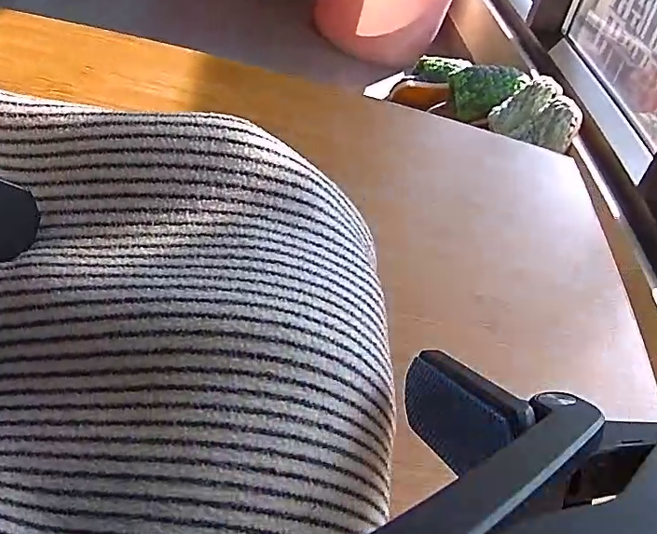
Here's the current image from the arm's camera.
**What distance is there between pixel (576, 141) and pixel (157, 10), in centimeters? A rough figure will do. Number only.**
105

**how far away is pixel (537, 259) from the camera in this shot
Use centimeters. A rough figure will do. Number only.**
33

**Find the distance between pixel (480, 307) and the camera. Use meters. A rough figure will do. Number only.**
0.29

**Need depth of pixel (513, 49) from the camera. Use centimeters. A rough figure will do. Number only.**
156

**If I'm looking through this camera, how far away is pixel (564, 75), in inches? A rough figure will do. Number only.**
54

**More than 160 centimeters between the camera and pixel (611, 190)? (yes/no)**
no

